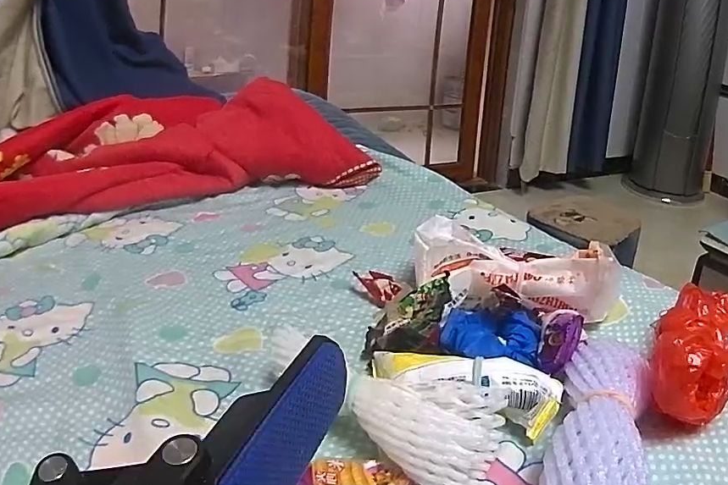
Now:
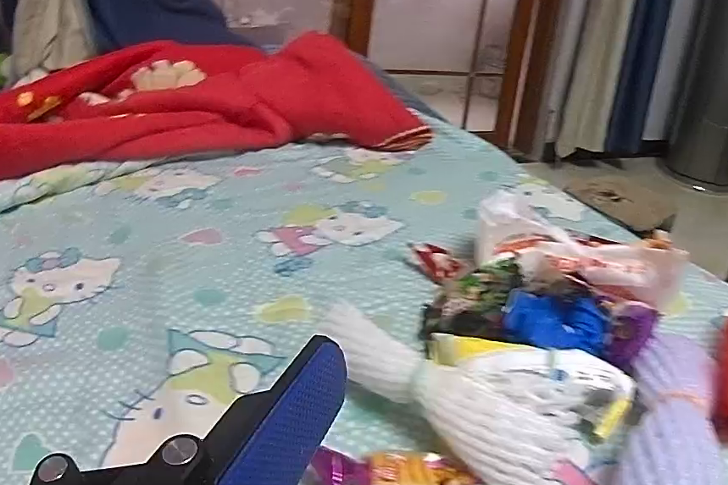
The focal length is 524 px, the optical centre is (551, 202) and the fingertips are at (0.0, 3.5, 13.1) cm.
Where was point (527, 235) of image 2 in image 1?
[462, 256]
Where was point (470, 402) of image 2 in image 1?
[399, 410]
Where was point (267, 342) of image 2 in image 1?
[224, 370]
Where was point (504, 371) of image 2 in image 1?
[432, 380]
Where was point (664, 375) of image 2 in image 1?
[590, 376]
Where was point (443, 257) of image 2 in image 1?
[386, 283]
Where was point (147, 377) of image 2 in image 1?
[118, 406]
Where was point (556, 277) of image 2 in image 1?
[489, 292]
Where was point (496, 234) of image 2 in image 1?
[431, 257]
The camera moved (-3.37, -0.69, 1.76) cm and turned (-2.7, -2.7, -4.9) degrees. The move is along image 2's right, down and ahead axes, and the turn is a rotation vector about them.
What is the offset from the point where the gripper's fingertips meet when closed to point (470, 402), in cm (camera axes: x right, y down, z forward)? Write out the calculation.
Same point in image 1: (399, 410)
Lens distortion: too large to triangulate
Depth ~ 21.6 cm
Right of the camera ~ -3.6 cm
Down from the camera ~ 8.8 cm
From the fingertips = (right, down, depth) - fingertips = (-3.6, 8.8, 21.6) - (0.0, 3.5, 13.1) = (-3.6, 5.3, 8.5) cm
Would the fingertips close on that exact spot? no
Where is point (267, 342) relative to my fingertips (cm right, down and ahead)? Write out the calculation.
Same point in image 1: (224, 370)
Lens distortion: too large to triangulate
Depth ~ 26.3 cm
Right of the camera ~ -16.5 cm
Down from the camera ~ 8.1 cm
From the fingertips = (right, down, depth) - fingertips = (-16.5, 8.1, 26.3) - (0.0, 3.5, 13.1) = (-16.5, 4.6, 13.2) cm
Would the fingertips close on that exact spot? no
